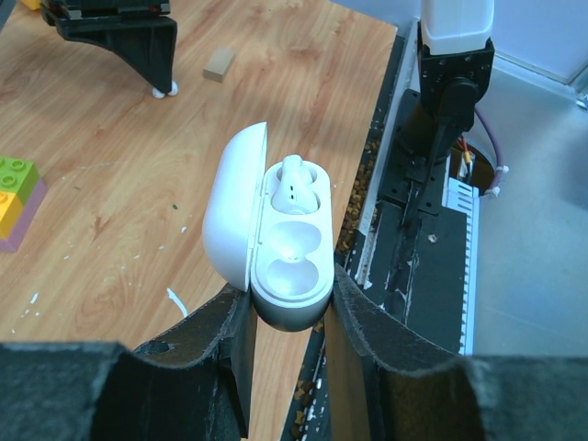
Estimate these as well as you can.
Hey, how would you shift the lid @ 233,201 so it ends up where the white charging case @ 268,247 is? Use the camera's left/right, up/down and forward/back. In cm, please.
0.8 centimetres right, then 1.3 centimetres down, then 1.1 centimetres forward
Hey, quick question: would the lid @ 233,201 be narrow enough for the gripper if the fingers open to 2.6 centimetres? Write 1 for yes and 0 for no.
1
